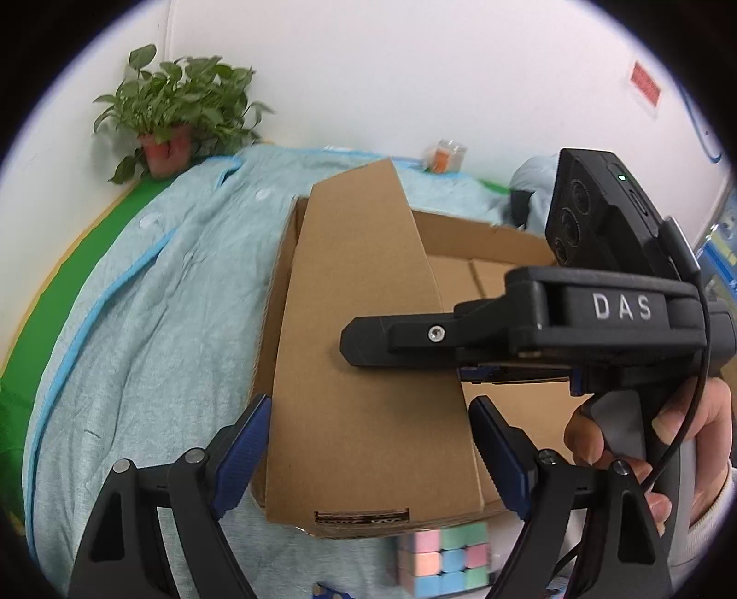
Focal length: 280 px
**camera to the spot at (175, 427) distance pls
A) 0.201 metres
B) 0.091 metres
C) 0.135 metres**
A

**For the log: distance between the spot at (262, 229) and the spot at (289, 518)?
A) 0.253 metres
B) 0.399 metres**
B

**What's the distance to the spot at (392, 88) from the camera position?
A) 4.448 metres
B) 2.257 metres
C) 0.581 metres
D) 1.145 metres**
C

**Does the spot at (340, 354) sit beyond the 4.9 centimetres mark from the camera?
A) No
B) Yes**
B

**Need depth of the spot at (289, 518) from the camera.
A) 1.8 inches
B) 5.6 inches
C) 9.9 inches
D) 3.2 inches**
D

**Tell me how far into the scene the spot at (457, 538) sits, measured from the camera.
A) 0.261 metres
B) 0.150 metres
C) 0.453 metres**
B

